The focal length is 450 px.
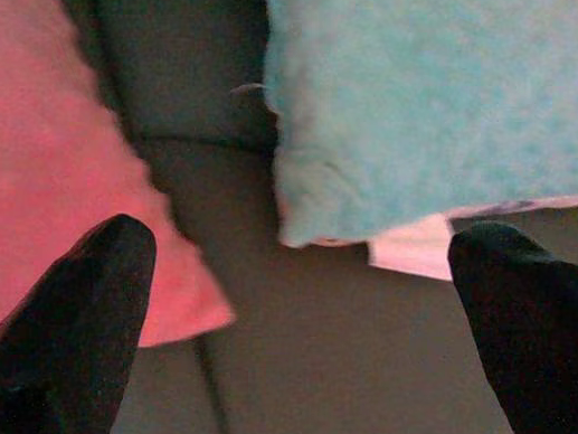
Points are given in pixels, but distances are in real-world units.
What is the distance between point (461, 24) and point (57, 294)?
217 millimetres

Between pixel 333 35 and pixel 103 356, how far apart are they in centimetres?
18.3

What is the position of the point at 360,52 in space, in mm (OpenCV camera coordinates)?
(33, -76, 208)

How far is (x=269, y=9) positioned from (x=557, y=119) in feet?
0.517

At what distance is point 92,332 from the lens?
0.067m

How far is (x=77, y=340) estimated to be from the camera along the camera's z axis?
6.2cm

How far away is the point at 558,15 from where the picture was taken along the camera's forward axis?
9.28 inches

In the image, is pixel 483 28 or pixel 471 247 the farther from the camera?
pixel 483 28

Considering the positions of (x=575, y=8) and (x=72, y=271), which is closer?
(x=72, y=271)

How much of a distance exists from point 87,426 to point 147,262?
0.037 meters

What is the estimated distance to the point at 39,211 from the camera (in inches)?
7.12

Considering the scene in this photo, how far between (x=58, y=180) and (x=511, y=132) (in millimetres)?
212

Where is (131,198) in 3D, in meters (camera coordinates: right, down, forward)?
(-0.077, -0.009, 0.217)

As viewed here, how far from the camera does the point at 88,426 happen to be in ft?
0.216

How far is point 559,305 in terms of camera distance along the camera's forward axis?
7.0cm

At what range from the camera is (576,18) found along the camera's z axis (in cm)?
23.9

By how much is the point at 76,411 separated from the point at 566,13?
0.921 feet

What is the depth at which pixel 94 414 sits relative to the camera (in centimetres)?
6.8

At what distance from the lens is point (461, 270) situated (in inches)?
3.87

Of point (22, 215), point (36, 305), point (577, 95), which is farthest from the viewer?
point (577, 95)

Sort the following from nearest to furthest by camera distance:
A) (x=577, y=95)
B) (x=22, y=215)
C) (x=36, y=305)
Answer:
(x=36, y=305) < (x=22, y=215) < (x=577, y=95)

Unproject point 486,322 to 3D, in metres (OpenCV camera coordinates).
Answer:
(0.038, 0.020, 0.088)
